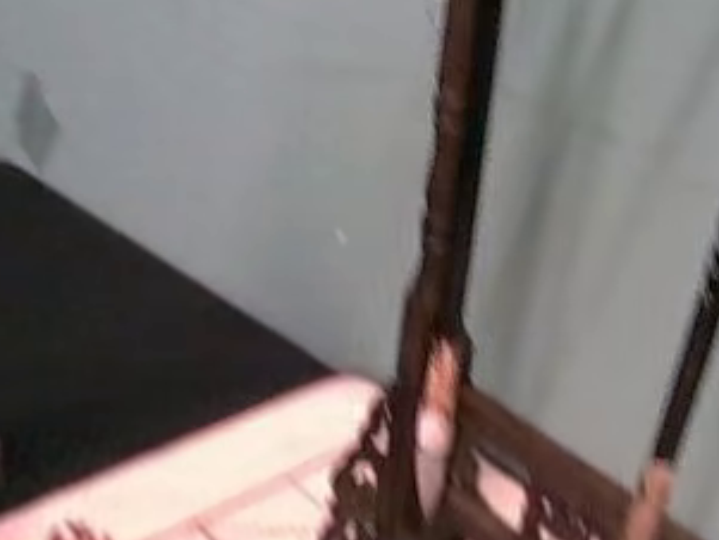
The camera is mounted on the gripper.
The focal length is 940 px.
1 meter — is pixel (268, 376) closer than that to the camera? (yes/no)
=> yes
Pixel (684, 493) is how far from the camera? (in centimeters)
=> Its depth is about 38.4 centimeters.
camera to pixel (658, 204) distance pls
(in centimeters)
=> The depth is 36.5 centimeters.
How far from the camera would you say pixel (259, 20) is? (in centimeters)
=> 51.2 centimeters from the camera.
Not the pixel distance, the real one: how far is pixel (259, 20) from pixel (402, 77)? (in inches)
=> Around 4.1 inches.
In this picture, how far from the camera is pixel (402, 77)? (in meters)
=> About 0.449 meters from the camera.
